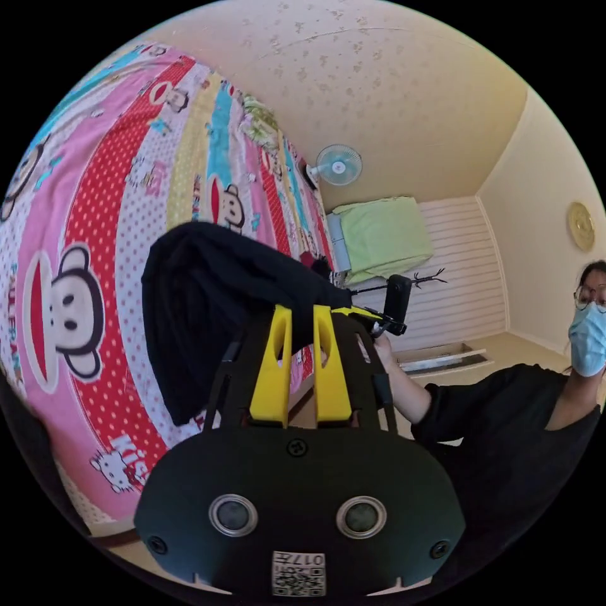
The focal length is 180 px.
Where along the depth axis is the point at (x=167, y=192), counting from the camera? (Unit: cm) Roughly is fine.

I'd estimate 26 cm.

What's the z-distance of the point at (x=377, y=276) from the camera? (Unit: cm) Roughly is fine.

I'd estimate 217 cm.

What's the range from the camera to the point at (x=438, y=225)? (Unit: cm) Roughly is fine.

It's roughly 182 cm from the lens.

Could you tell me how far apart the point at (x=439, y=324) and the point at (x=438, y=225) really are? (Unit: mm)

Roughly 1342 mm.

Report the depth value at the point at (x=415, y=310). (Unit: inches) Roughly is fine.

About 82 in from the camera.

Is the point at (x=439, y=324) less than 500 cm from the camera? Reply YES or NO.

YES

